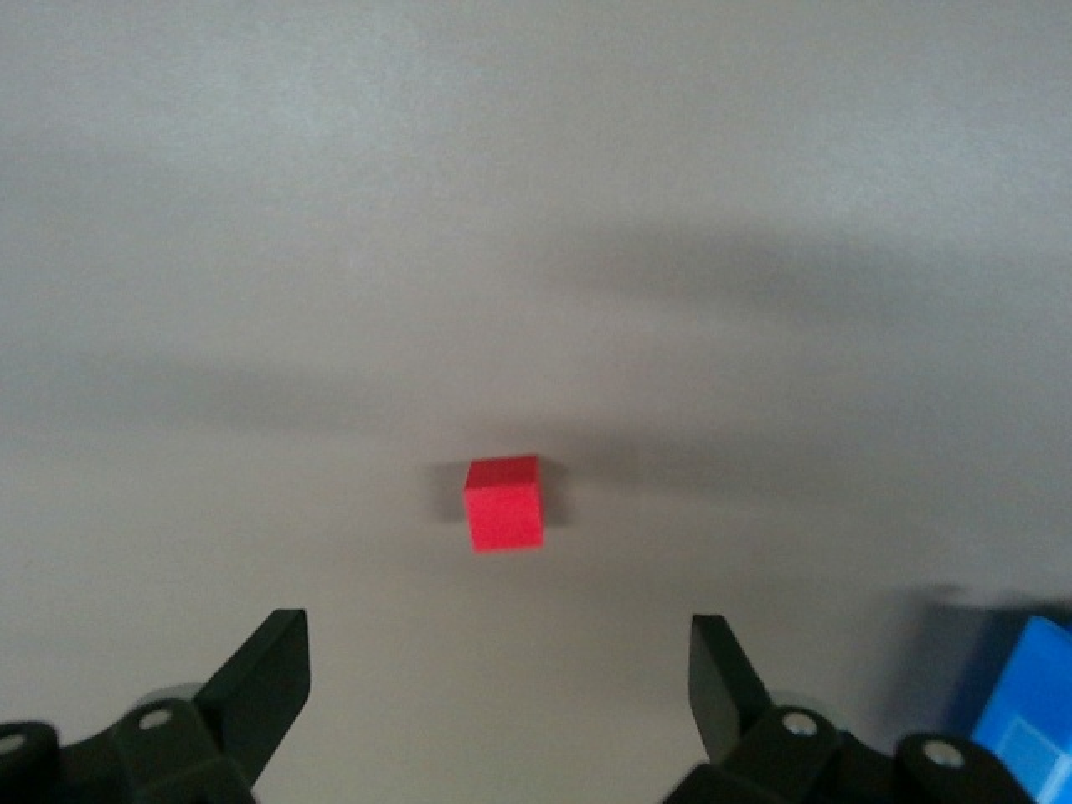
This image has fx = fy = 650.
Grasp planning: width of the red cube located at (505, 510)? Best guess: 3.3 cm.
